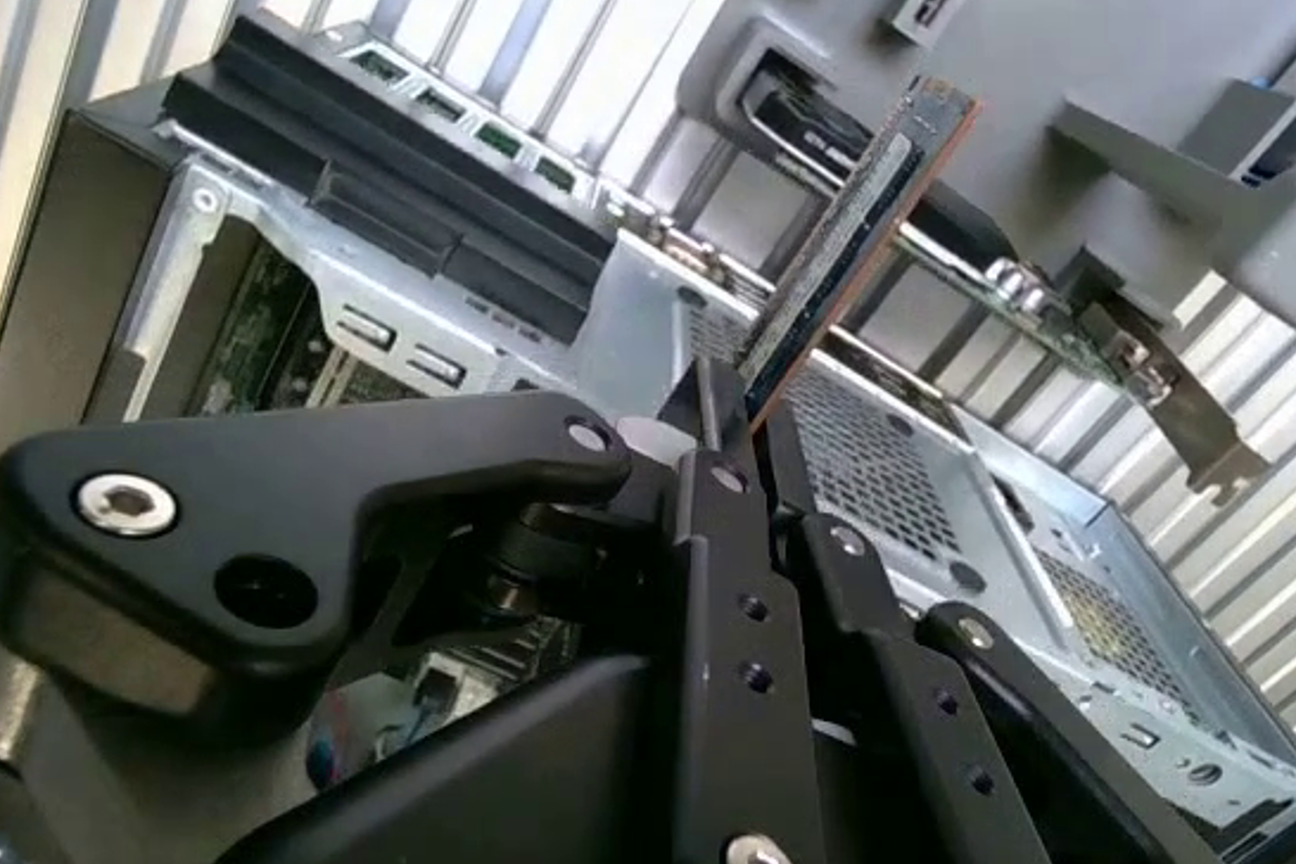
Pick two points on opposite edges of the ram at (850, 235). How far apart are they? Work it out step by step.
True span ≈ 5.4 cm
Edge pixels: (745, 394), (949, 88)
Span in the image = sqrt((949 - 745)^2 + (394 - 88)^2) = 368 px
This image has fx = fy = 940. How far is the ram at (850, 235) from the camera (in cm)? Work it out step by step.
Distance from the camera = focal length * true span / span in the image = 940 * 5.4 / 368 = 13.8 cm
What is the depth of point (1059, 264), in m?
0.35
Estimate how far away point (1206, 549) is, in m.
0.42
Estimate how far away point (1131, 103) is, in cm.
32.0
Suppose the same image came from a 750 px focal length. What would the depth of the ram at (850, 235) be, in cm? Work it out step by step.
Distance from the camera = focal length * true span / span in the image = 750 * 5.4 / 368 = 11.0 cm
